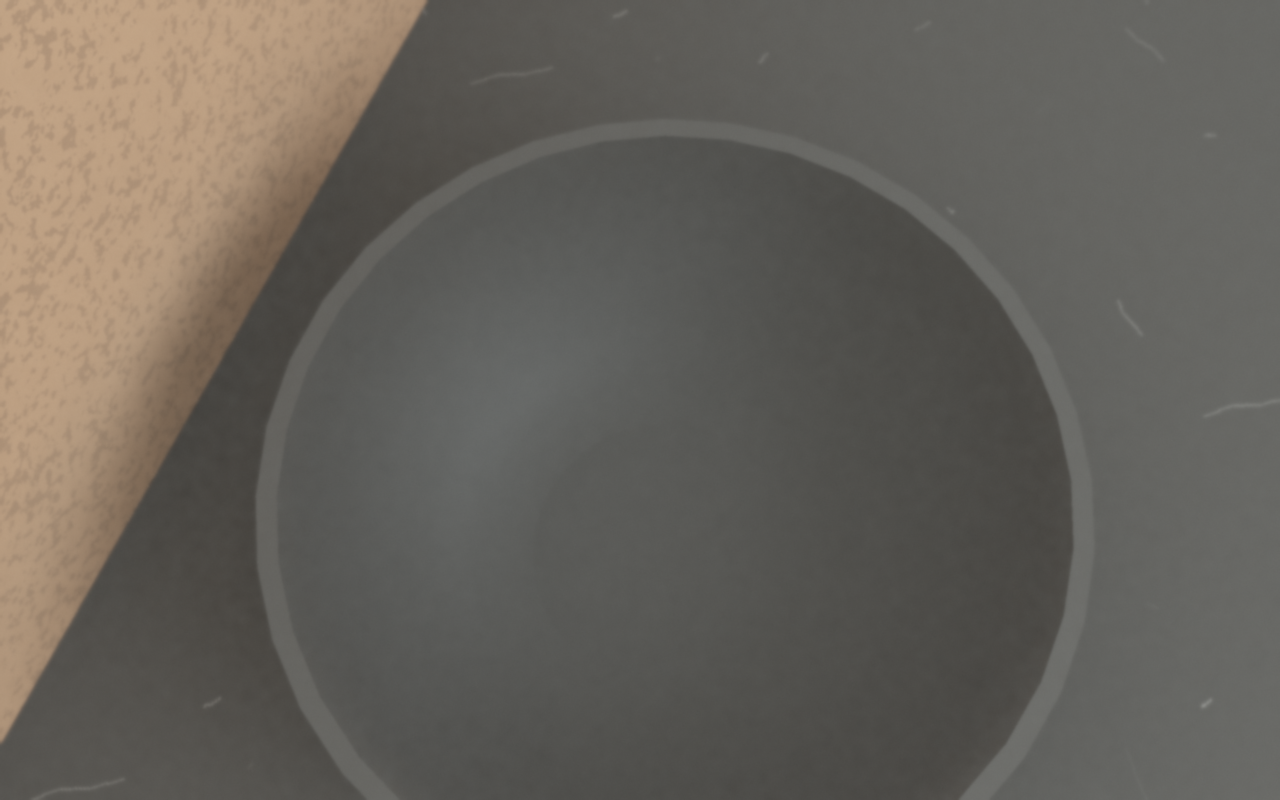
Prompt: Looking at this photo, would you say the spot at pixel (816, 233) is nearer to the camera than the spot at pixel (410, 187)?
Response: yes

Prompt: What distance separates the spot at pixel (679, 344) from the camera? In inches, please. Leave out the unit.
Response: 9.8

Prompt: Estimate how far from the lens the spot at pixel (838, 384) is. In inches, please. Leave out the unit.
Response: 9.6

